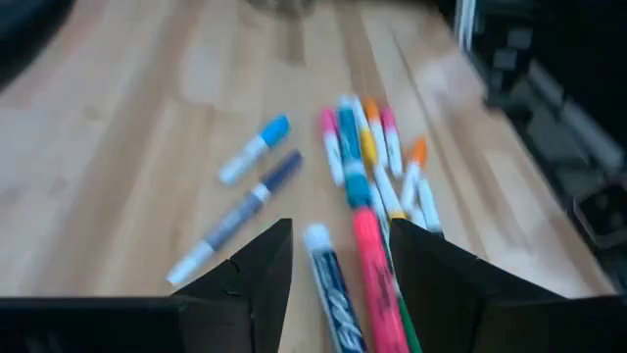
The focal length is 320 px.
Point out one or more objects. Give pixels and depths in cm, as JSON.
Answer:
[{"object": "dark blue marker", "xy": [331, 288], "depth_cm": 18.9}]

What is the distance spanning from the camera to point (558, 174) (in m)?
0.317

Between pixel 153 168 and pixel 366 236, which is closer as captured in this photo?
pixel 366 236

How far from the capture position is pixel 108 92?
0.286 m

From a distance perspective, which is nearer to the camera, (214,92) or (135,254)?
(135,254)

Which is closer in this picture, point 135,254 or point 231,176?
point 135,254

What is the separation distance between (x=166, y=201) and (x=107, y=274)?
5.9 cm

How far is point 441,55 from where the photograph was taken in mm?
437

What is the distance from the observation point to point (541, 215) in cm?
27.9

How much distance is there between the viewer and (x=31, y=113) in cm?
25.7

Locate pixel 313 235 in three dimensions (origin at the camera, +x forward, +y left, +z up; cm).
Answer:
(21.1, 0.2, -3.7)

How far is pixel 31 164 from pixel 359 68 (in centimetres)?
32.4

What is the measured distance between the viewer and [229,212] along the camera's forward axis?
23.0 centimetres

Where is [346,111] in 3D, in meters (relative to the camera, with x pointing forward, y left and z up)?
(0.298, -0.029, 0.064)

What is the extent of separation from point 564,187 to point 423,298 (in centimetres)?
30.5

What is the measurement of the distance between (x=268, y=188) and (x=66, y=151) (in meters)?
0.158

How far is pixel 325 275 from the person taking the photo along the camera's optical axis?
19.4cm

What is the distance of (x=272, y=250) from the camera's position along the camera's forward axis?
7.9 cm
